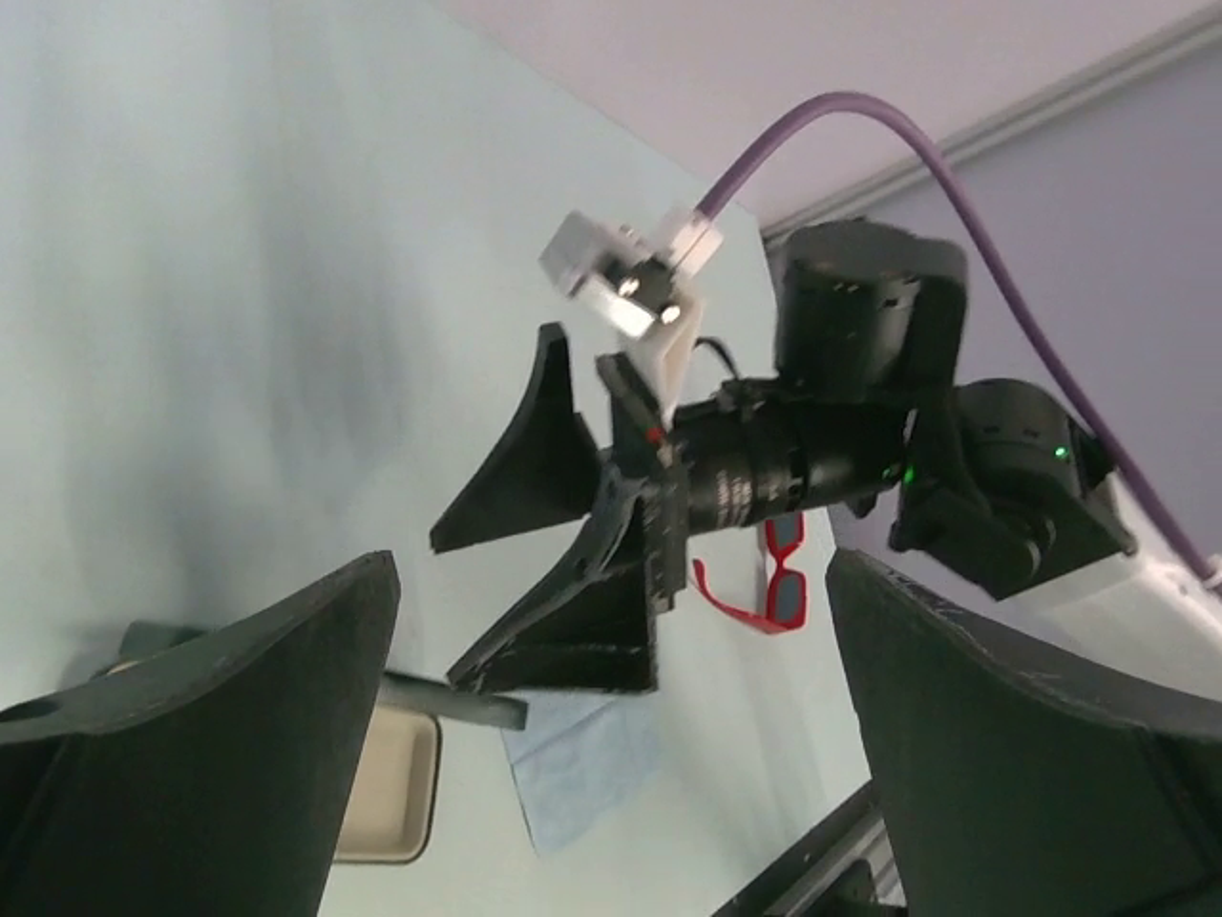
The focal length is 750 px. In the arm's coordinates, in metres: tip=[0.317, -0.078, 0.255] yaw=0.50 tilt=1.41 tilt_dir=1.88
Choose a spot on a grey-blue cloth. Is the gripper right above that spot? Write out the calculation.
Grey-blue cloth: at (587, 749)
Where the gripper would land: (138, 683)
Gap right in the image ≈ 0.273 m
Gap up in the image ≈ -0.010 m
Image right, in the arm's axes = (cos(yaw), sin(yaw)) = (cos(0.50), sin(0.50)) = (0.878, 0.479)
Image up, in the arm's axes = (-sin(yaw), cos(yaw)) = (-0.479, 0.878)
Move = gap right * image right + gap up * image up = 0.273 * (0.878, 0.479) + (-0.010) * (-0.479, 0.878) = (0.244, 0.122) m
New position = tip + move = (0.317, -0.078) + (0.244, 0.122) = (0.561, 0.044) m
Distance to move = sqrt(0.244^2 + 0.122^2) = 0.273 m
Lined up (within 0.02 m)? 0.273 >= 0.02, so no
